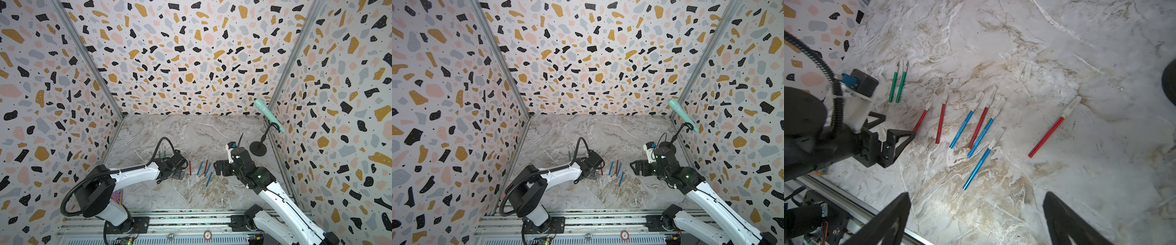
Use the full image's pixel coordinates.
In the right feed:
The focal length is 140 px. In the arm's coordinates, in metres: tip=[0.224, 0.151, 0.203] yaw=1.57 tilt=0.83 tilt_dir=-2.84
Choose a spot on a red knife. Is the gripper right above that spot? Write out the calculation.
Red knife: pixel (921, 120)
Where the gripper would land: (1007, 182)
Offset right in the image ~ -0.213 m
Offset up in the image ~ 0.134 m
Image right, in the arm's axes = (cos(yaw), sin(yaw)) = (cos(1.57), sin(1.57)) = (0.001, 1.000)
Image up, in the arm's axes = (-sin(yaw), cos(yaw)) = (-1.000, 0.001)
Move = offset right * image right + offset up * image up = -0.213 * (0.001, 1.000) + 0.134 * (-1.000, 0.001) = (-0.134, -0.213) m
New position = tip + move = (0.224, 0.151) + (-0.134, -0.213) = (0.090, -0.062) m
Distance to move = sqrt((-0.134)**2 + (-0.213)**2) = 0.252 m
Lined up (within 0.02 m)? 0.252 >= 0.02, so no
